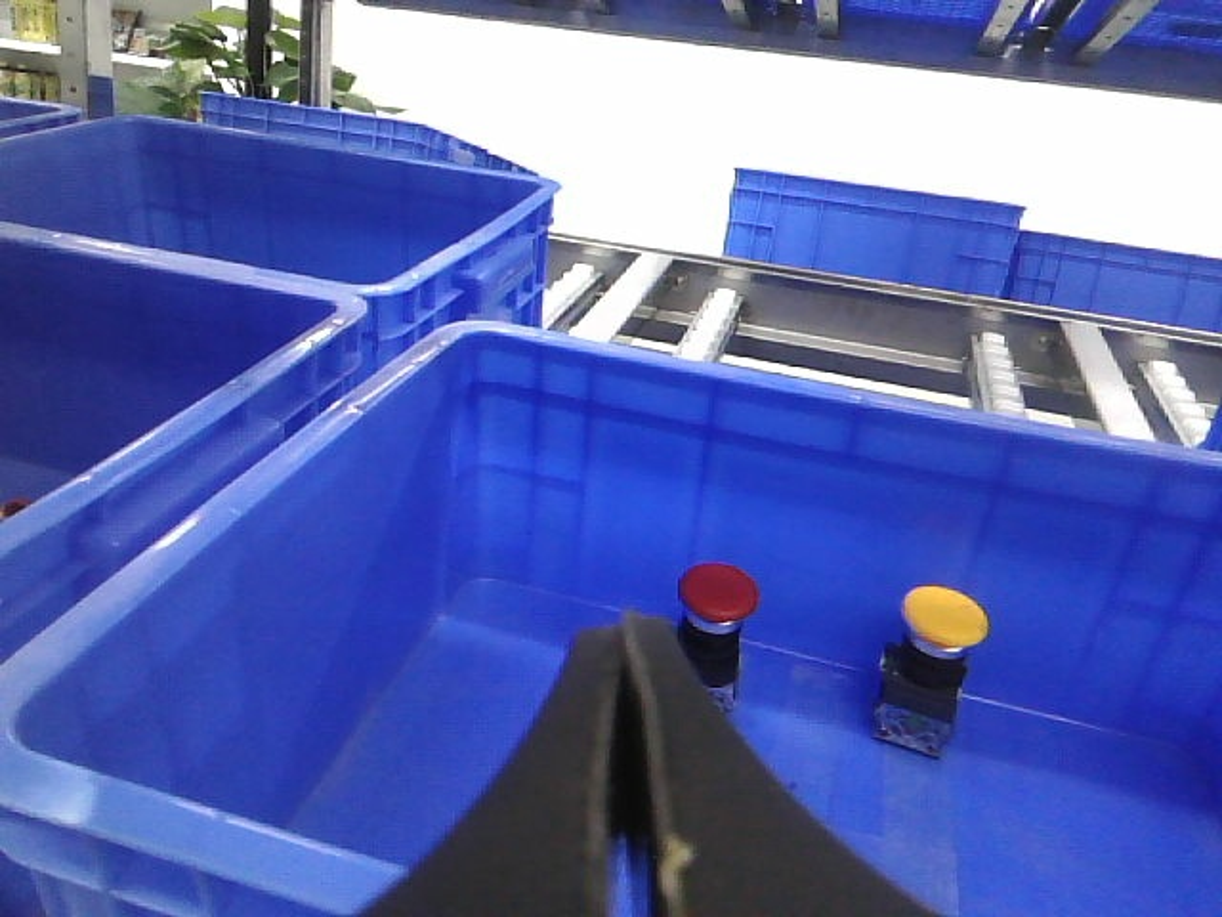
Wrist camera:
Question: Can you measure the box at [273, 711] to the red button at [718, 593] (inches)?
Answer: 7.6

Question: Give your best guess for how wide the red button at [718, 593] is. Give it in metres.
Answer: 0.037

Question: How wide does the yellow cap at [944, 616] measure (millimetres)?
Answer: 37

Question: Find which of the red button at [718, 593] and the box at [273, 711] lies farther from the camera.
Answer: red button

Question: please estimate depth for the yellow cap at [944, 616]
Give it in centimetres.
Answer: 42.3

